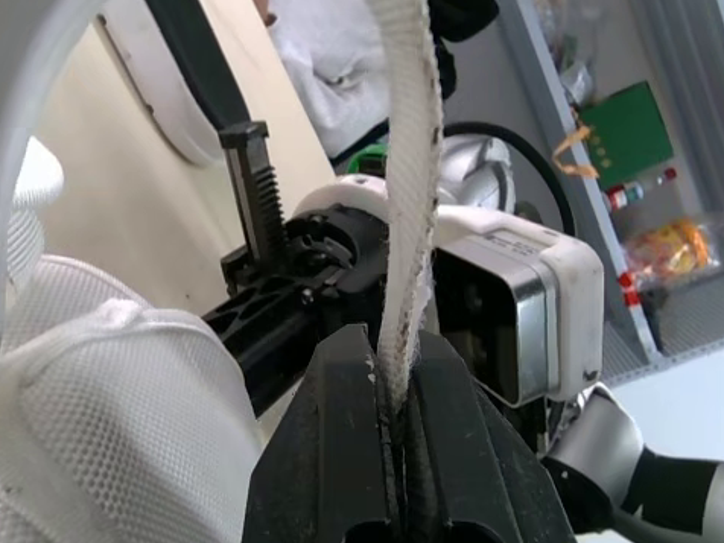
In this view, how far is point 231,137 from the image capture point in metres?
0.18

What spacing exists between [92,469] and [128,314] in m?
0.04

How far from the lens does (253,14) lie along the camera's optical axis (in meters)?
0.59

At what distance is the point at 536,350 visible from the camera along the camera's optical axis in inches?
6.08

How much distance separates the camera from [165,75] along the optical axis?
296 millimetres

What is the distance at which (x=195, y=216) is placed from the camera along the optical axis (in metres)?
0.30

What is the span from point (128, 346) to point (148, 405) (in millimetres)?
12

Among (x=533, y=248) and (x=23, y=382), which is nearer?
(x=23, y=382)

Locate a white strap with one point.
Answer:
(409, 146)

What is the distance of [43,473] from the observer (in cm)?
7.1

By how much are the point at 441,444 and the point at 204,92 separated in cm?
27.5

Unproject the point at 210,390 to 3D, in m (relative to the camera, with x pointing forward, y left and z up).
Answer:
(0.127, 0.033, -0.026)

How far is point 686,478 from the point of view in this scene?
315 mm

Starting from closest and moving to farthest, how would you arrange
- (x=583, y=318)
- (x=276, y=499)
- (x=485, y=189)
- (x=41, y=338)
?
(x=276, y=499)
(x=41, y=338)
(x=583, y=318)
(x=485, y=189)

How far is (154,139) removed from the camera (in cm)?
29.5

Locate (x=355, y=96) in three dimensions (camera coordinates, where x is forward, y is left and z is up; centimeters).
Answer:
(112.4, 1.4, 32.2)

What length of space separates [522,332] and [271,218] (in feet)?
0.28

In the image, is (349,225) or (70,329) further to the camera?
(349,225)
